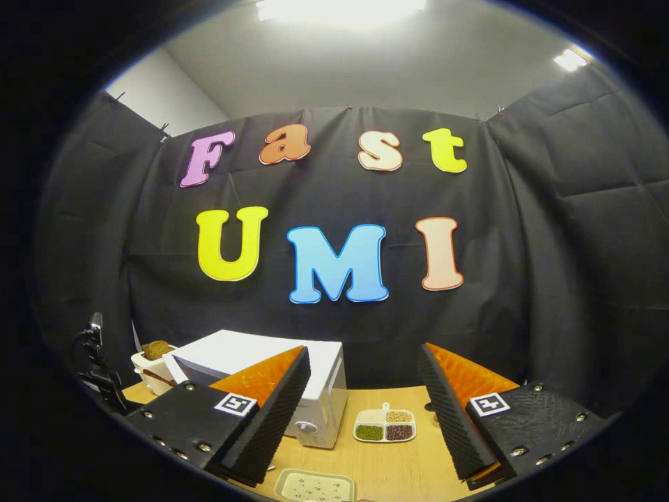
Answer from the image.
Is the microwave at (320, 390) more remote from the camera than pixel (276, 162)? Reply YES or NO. NO.
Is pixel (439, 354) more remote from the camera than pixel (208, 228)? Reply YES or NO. NO.
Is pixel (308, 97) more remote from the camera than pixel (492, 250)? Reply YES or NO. YES.
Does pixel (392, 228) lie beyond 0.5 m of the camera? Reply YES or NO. YES.
